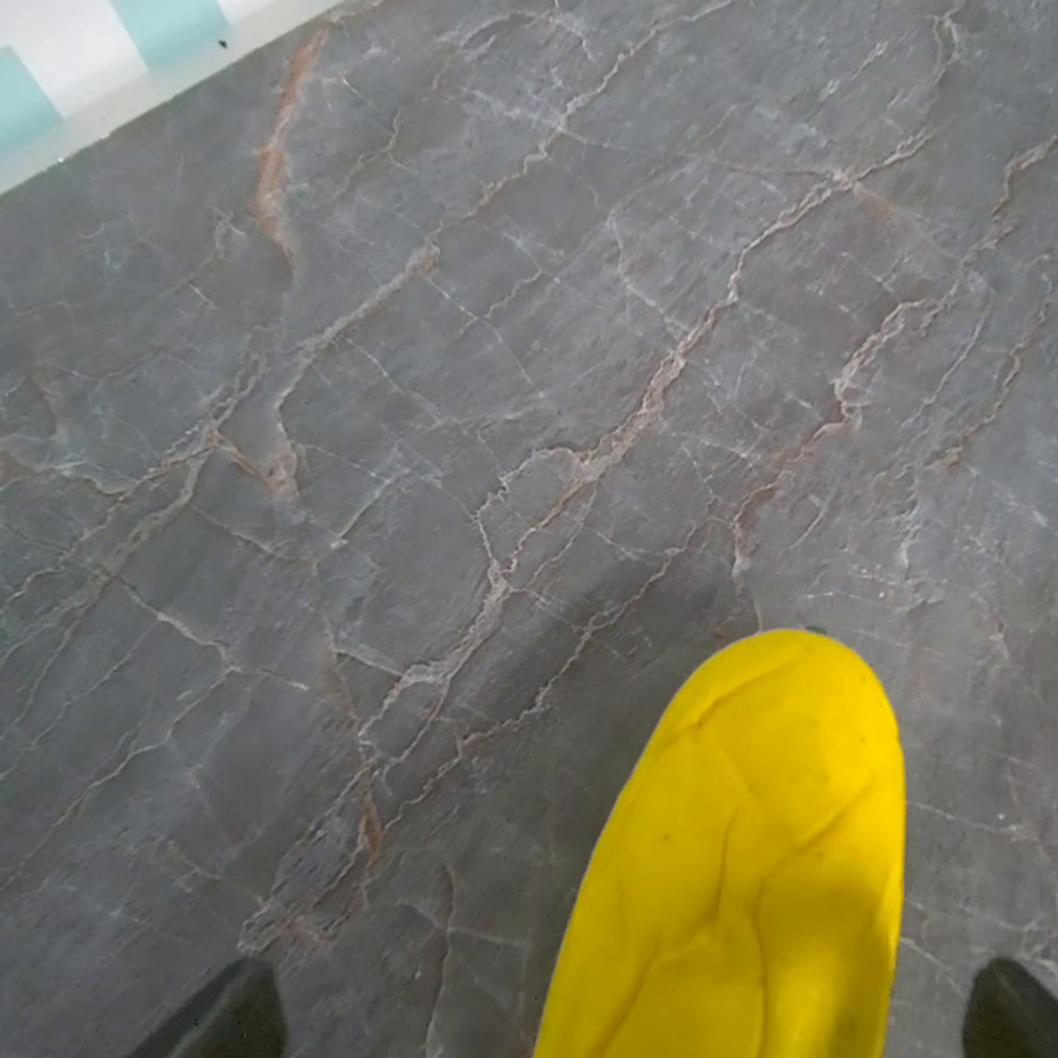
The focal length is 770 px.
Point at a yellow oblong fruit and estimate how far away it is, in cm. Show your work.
Location: (723, 977)
Edge pixels: (565, 934), (886, 1013)
Span in pixels = √((886 − 565)² + (1013 − 934)²) = 331 px
Actual span ≈ 4.8 cm
Depth = focal length × actual span / span in pixels = 770 × 4.8 / 331 = 11.2 cm
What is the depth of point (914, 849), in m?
0.157
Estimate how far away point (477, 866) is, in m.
0.154
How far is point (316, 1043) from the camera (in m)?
0.143
